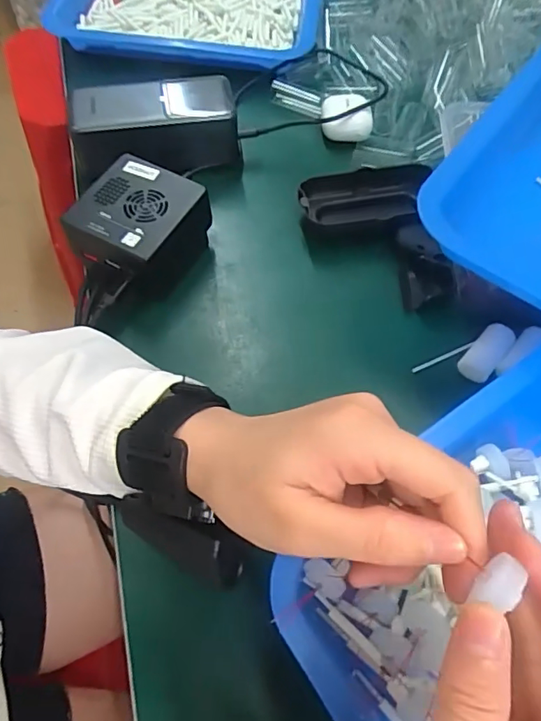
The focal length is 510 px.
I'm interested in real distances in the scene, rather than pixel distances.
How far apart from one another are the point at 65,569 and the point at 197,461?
34.5 centimetres

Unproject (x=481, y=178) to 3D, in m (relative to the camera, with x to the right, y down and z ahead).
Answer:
(0.128, -0.110, 0.311)

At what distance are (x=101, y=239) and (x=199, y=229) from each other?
71mm

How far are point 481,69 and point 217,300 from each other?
0.342 m

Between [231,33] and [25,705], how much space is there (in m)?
0.664

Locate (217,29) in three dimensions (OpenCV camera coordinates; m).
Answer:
(-0.052, -0.329, 0.510)

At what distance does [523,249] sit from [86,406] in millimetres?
269

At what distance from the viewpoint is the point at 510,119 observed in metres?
0.336

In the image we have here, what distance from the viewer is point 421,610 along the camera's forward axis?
0.230 m

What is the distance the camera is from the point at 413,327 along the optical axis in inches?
14.45

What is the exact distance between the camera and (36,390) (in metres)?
0.269

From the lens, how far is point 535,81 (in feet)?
1.205

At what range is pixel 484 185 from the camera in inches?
12.25

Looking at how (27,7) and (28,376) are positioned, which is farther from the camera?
(27,7)

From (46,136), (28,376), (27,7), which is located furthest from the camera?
(27,7)

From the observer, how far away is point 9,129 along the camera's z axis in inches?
57.51

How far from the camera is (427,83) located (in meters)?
0.482

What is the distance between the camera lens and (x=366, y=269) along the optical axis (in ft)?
1.276

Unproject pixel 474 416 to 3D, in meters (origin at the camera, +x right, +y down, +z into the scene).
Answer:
(0.111, 0.030, 0.279)

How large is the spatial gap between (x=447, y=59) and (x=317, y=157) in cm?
16.4

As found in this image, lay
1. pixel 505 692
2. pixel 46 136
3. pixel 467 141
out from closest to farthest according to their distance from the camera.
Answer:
pixel 505 692 → pixel 467 141 → pixel 46 136

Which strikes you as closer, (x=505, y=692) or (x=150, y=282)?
(x=505, y=692)

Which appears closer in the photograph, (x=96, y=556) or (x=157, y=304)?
(x=157, y=304)
